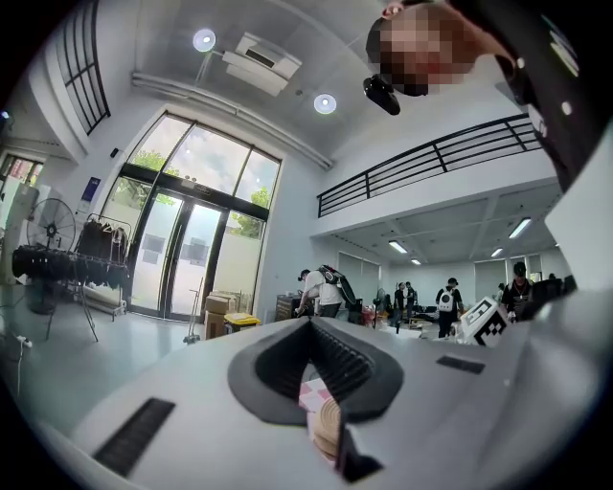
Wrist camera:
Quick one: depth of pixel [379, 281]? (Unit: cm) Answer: 615.2 cm
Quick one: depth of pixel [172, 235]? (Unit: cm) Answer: 214.8 cm
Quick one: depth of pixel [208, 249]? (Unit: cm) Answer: 254.8 cm
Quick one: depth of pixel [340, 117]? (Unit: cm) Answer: 337.2 cm
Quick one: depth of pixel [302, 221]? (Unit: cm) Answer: 375.4 cm
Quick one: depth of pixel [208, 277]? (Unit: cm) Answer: 246.5 cm
